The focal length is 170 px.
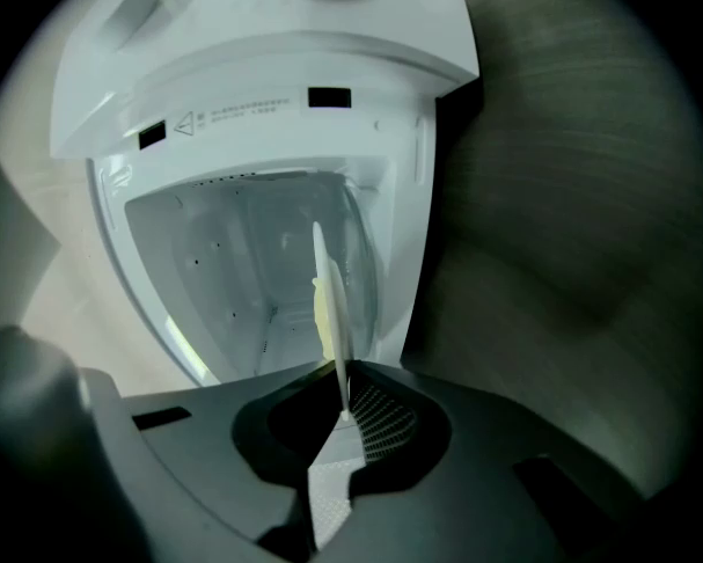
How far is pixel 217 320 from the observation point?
8.14 inches

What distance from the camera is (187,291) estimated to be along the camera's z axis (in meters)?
0.156

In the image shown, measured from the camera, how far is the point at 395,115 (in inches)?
3.20

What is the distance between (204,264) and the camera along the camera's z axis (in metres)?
0.191
